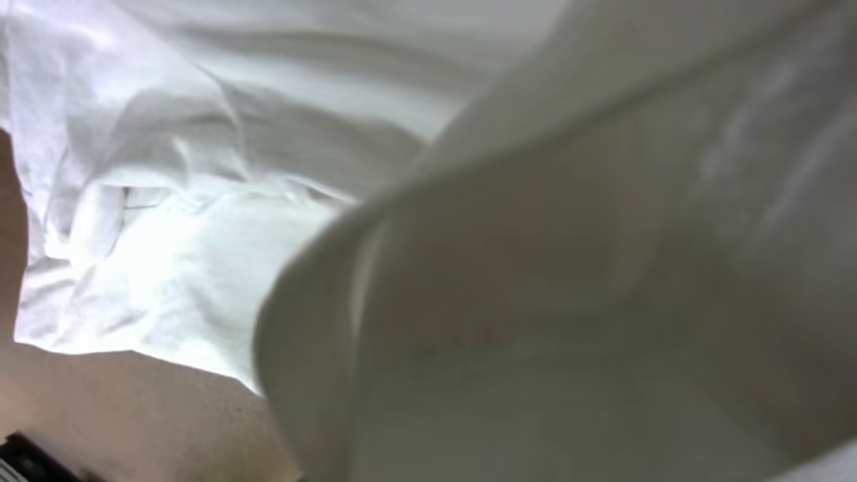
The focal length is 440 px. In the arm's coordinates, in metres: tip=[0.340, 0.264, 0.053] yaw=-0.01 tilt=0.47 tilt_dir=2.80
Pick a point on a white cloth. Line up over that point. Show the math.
White cloth: at (212, 115)
Going straight down, the gripper lands at: (502, 297)
Offset right in the picture ≈ -0.128 m
Offset up in the picture ≈ 0.060 m
Picture right, in the arm's axes = (cos(yaw), sin(yaw)) = (cos(-0.01), sin(-0.01)) = (1.000, -0.010)
Picture up, in the arm's axes = (-sin(yaw), cos(yaw)) = (0.010, 1.000)
Move = offset right * picture right + offset up * picture up = -0.128 * (1.000, -0.010) + 0.060 * (0.010, 1.000) = (-0.127, 0.061) m
Goal = tip + move = (0.340, 0.264) + (-0.127, 0.061) = (0.213, 0.325) m
Distance to move = sqrt((-0.127)^2 + 0.061^2) = 0.141 m
Lined up before moving (within 0.02 m)? 0.141 >= 0.02, so no
